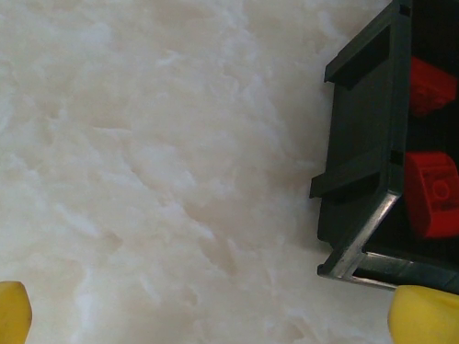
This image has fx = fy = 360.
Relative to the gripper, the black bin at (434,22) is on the right.
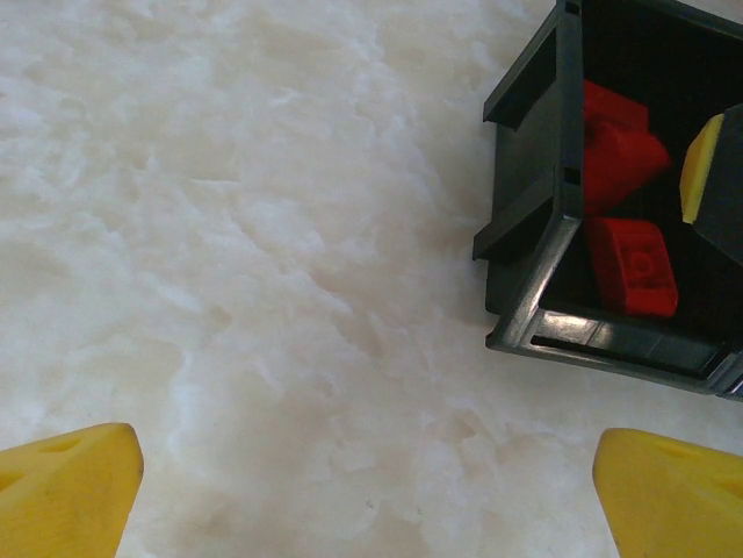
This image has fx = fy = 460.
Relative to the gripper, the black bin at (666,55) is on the right.
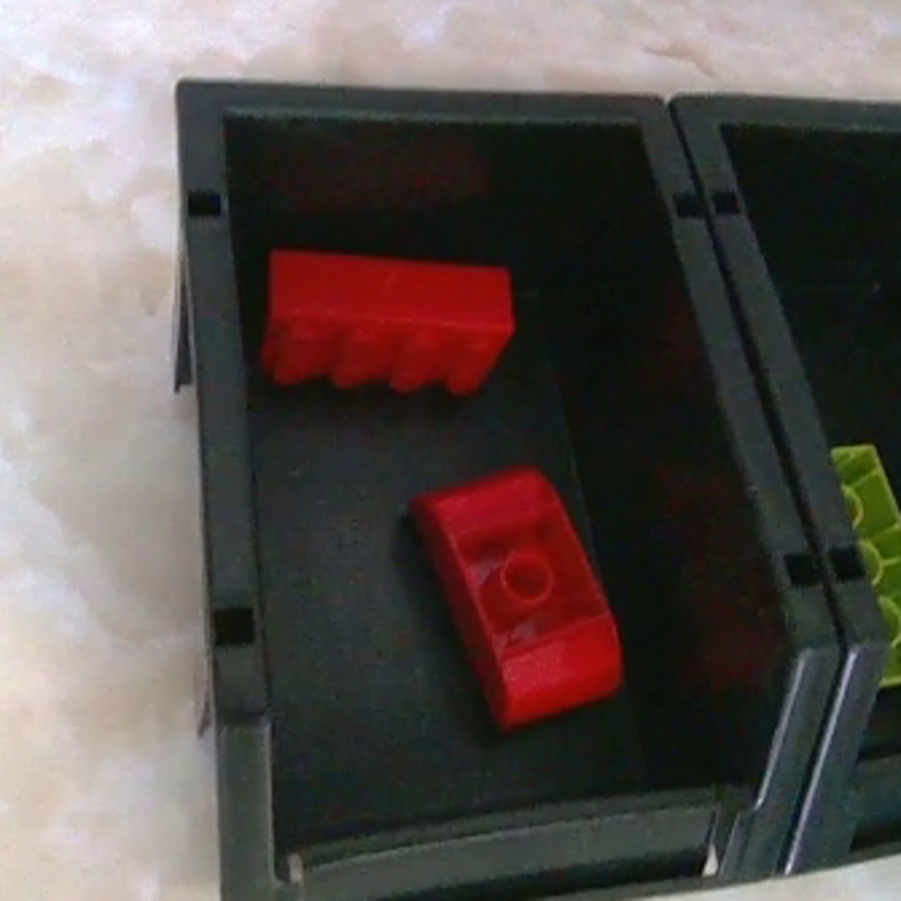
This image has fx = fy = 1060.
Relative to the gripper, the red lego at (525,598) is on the right.
